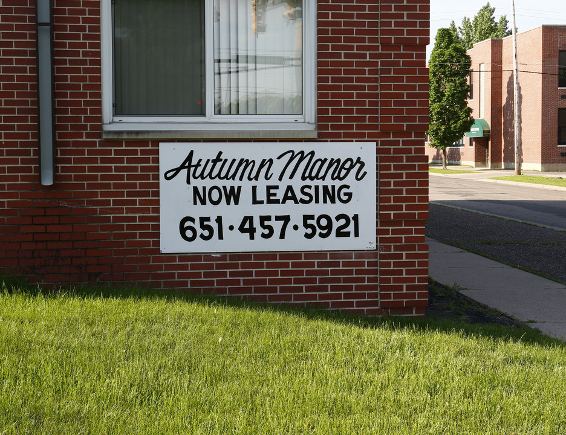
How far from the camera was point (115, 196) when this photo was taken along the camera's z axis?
5.73 meters

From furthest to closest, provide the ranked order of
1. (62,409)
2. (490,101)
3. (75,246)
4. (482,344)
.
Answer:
(490,101), (75,246), (482,344), (62,409)

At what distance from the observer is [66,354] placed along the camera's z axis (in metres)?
3.95

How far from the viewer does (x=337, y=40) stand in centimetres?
586

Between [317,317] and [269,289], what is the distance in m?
0.68

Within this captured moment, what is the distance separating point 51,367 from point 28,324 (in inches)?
29.5

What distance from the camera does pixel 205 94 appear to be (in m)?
6.00

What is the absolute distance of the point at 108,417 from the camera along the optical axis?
3.30 meters

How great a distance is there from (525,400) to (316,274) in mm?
2487

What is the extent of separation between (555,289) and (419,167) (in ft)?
10.9

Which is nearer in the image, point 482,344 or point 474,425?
point 474,425

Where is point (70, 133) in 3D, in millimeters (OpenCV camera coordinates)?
(-1898, -748, 5672)

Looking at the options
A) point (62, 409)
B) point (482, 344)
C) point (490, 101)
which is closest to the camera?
point (62, 409)

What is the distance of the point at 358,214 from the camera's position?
233 inches

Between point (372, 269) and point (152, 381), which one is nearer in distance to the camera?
point (152, 381)

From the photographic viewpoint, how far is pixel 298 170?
5867 millimetres

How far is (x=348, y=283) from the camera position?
19.5 feet

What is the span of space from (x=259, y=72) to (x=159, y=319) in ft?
8.76

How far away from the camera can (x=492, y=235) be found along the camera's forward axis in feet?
44.2

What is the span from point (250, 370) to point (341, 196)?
237 cm

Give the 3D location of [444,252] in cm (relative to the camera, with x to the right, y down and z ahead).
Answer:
(283, 61, 1117)

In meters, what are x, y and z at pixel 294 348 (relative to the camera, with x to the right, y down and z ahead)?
(0.08, 0.91, 4.43)

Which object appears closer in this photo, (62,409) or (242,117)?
(62,409)
